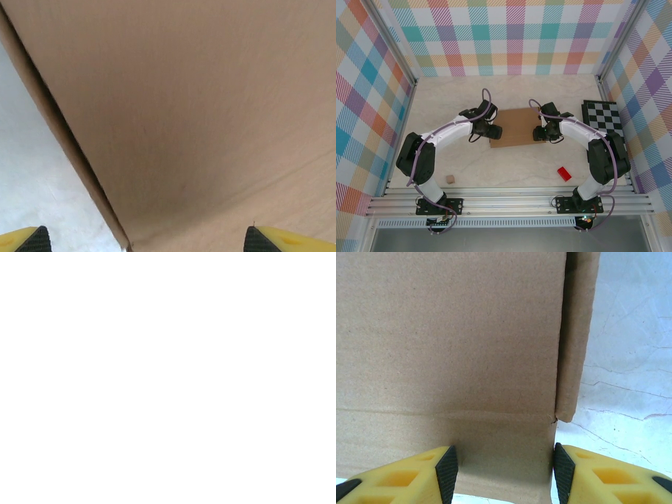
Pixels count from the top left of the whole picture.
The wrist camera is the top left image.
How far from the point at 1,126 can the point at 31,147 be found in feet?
0.07

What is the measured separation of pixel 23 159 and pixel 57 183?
0.91 inches

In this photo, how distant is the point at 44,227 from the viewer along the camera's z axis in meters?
0.09

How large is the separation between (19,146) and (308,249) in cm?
14.3

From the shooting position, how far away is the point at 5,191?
153 mm

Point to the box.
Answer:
(207, 88)

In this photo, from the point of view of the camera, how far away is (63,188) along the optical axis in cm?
15.9

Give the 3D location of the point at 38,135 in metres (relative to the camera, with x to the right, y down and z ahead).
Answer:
(-0.072, 0.005, 0.155)

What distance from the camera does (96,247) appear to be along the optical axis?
6.47 inches

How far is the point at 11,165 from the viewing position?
0.502 feet

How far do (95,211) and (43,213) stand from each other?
0.096ft

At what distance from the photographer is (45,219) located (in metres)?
0.16

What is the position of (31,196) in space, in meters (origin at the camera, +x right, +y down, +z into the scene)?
(-0.077, 0.040, 0.156)

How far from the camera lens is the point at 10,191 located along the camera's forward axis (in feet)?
0.50

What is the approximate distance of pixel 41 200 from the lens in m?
0.16
